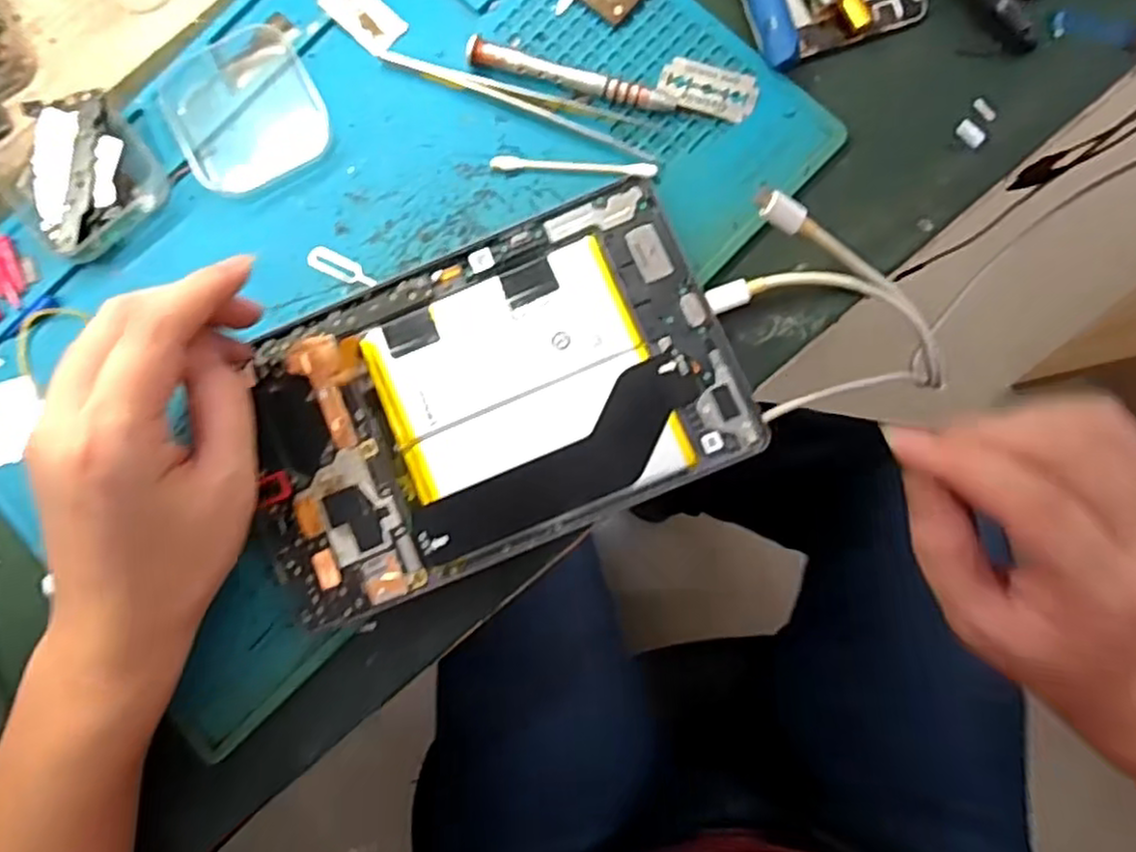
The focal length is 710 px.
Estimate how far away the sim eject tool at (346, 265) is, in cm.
31.7
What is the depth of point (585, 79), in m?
0.31
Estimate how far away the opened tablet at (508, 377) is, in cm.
29.9
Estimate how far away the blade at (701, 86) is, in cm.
31.0
